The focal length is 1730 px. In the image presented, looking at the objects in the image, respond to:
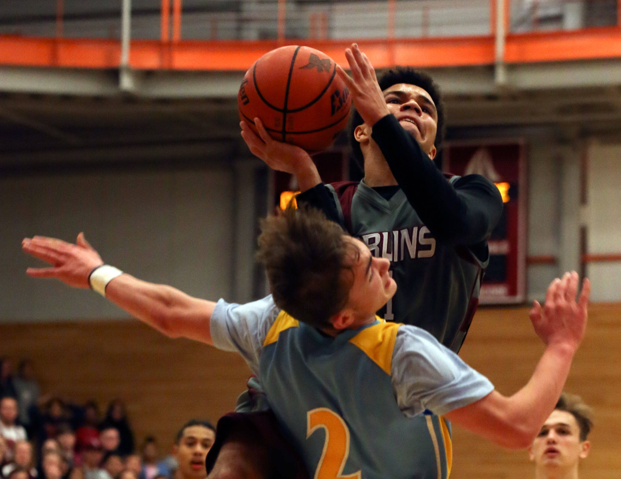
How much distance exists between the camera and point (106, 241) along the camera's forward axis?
83.2 ft

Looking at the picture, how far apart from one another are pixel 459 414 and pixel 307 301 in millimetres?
488

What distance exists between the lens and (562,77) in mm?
20136

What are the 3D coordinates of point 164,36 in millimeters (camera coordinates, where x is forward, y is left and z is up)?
(21459, 1819, 2531)

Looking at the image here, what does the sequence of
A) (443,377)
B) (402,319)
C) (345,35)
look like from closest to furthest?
(443,377)
(402,319)
(345,35)

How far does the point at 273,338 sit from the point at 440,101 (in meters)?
1.89

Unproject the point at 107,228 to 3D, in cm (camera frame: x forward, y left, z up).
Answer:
(2543, 299, 16)

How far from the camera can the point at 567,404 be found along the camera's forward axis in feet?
33.9

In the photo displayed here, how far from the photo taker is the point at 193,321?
506cm

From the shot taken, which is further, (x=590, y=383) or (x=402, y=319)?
(x=590, y=383)

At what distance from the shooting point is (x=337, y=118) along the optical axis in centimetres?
591

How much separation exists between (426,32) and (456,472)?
6327 millimetres

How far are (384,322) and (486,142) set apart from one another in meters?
17.9

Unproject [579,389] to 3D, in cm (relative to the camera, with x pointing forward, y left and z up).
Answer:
(1998, -311, -174)

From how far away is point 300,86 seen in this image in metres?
5.85

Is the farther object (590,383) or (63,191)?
(63,191)

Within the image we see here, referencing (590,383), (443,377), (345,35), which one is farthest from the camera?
(345,35)

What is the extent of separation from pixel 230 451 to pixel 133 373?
63.6 feet

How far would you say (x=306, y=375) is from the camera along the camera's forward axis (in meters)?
4.65

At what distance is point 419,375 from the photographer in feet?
14.2

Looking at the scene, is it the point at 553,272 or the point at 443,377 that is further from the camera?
the point at 553,272

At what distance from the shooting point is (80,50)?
21259 mm

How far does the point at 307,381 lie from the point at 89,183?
2166cm
